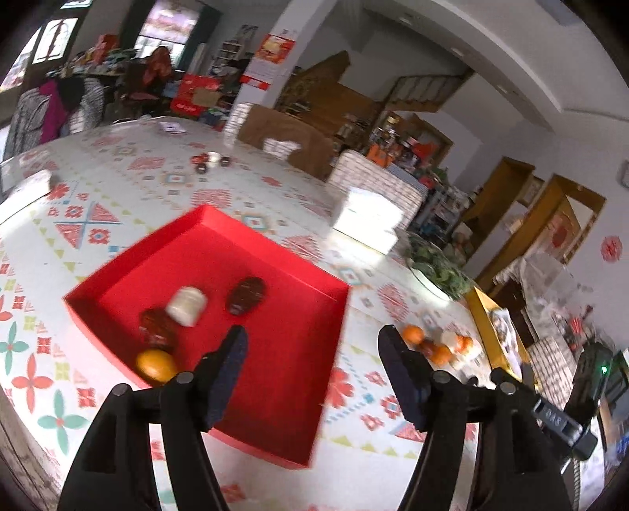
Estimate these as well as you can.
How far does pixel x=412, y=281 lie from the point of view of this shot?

~51.1 cm

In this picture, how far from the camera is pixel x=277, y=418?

~17.6 cm

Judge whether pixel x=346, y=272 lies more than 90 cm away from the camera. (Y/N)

N

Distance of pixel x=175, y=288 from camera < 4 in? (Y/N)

N

